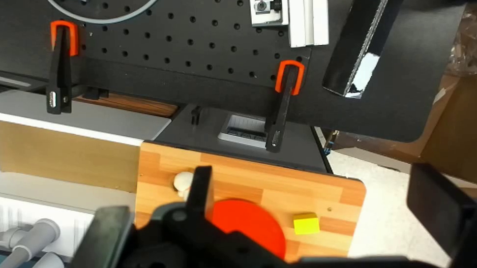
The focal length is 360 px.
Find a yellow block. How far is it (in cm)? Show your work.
Pixel: (304, 220)
Endpoints: (293, 225), (319, 222)
Size in the image = sqrt((319 - 293)^2 + (225 - 222)^2) = 26 px
Actual size: about 4.4 cm
Distance = focal length * actual size / size in the image = 360 * 4.4 / 26 = 60.9 cm
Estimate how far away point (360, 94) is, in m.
0.418
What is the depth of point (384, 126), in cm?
44.0
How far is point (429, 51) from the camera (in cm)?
41.0
